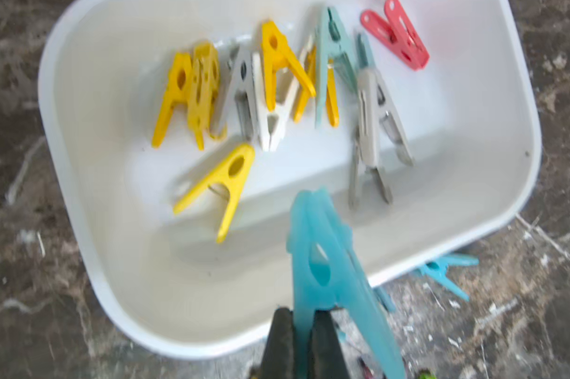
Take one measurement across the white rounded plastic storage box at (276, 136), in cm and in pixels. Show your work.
Physical span ≈ 24.3 cm
Opposite edges: (63, 194), (526, 69)
Apparent span = √((526 - 63)² + (194 - 69)²) = 480 px
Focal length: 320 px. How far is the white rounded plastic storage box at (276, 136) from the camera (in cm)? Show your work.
Distance = focal length × physical span / apparent span = 320 × 24.3 / 480 = 16.2 cm
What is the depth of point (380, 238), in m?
0.194
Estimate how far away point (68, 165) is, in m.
0.130
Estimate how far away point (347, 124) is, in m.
0.226
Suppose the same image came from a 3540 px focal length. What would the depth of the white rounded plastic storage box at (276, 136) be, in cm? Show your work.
Distance = focal length × physical span / apparent span = 3540 × 24.3 / 480 = 179.2 cm
